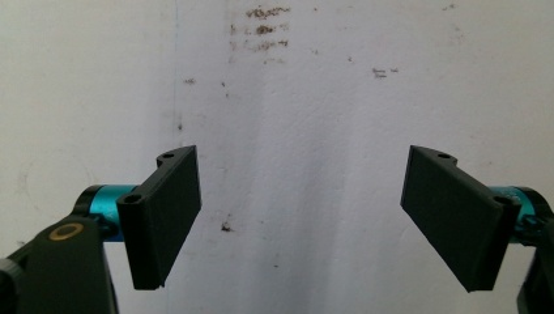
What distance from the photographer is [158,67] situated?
19.3 centimetres

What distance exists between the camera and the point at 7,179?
207 millimetres

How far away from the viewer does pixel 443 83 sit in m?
0.180

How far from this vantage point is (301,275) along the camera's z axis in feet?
0.628

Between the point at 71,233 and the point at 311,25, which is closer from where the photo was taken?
the point at 71,233

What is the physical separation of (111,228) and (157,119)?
133 mm

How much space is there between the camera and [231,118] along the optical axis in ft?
0.626

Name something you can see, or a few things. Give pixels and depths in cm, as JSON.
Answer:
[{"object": "smudges", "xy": [264, 30], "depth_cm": 18.7}]

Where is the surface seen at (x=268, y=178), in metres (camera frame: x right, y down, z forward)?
(-0.006, 0.014, 0.190)

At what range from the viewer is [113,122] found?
19.8 cm

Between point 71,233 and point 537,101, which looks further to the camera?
point 537,101

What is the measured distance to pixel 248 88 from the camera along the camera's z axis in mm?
189

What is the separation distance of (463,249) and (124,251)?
0.207 metres

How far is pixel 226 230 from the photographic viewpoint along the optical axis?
7.65 inches

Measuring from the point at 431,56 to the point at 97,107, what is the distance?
22.8 centimetres

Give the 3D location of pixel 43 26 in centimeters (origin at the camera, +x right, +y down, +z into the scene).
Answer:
(-16.5, -9.2, 19.9)

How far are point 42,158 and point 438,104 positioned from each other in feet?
0.906
